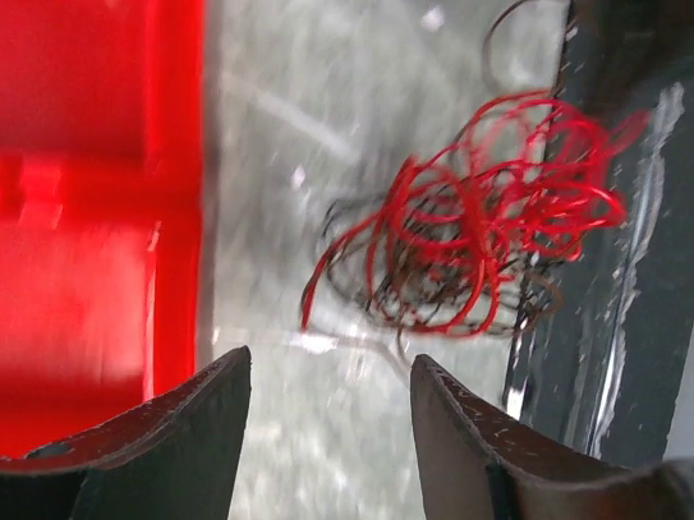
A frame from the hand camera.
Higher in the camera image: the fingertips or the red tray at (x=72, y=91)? the red tray at (x=72, y=91)
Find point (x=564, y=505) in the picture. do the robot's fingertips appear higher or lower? higher
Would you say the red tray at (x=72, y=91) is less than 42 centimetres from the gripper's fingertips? yep
